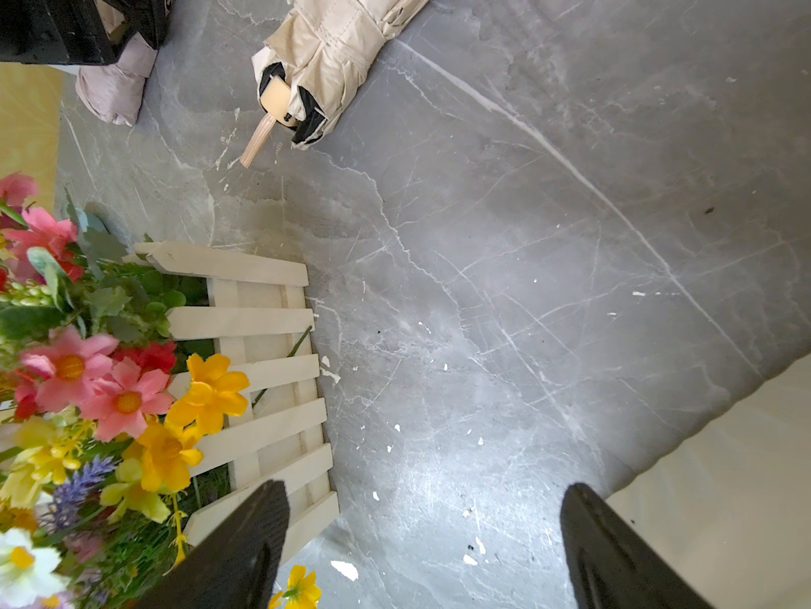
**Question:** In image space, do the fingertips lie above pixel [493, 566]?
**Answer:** Yes

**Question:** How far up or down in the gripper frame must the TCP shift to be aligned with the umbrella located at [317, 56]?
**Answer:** Up by 126 mm

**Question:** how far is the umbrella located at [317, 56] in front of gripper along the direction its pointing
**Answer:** 219 mm

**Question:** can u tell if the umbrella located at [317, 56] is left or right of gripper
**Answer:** Left

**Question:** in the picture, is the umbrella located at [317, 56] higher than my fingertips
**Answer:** Yes

